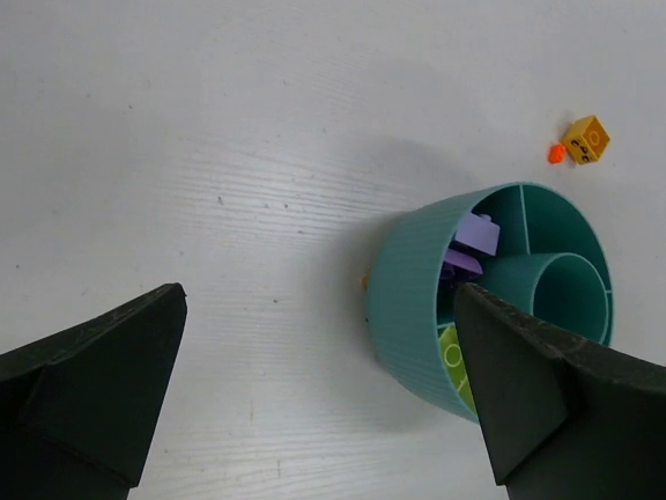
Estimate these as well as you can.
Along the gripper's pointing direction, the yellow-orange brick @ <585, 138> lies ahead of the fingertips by 10 in.
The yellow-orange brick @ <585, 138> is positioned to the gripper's right.
